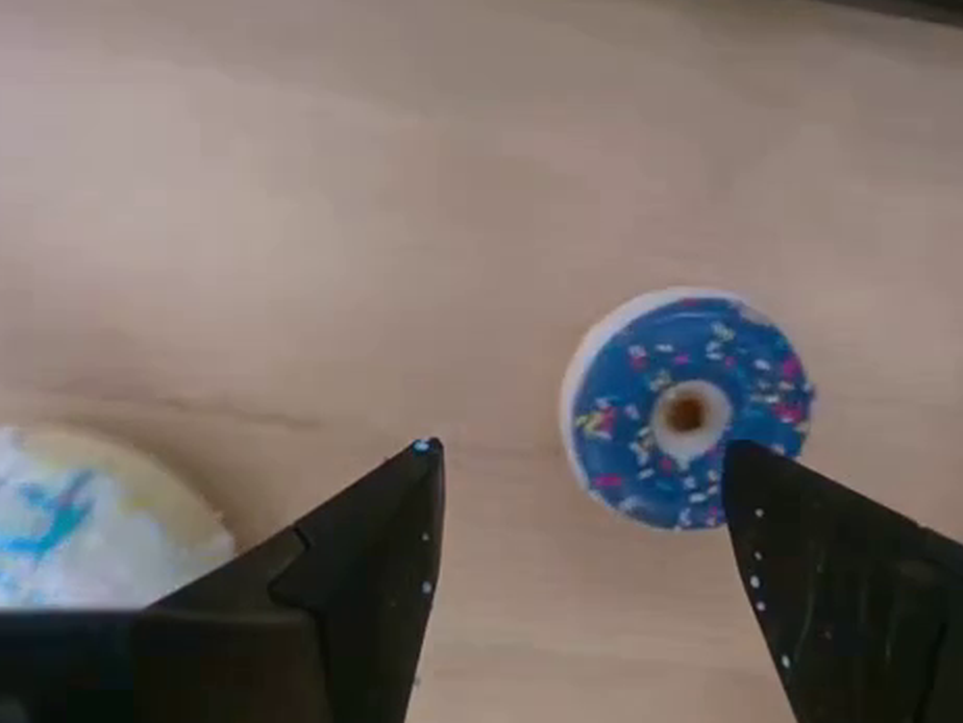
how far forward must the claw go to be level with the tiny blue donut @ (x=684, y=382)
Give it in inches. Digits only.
0.9
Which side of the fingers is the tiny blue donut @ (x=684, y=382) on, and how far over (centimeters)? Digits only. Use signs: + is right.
1.9
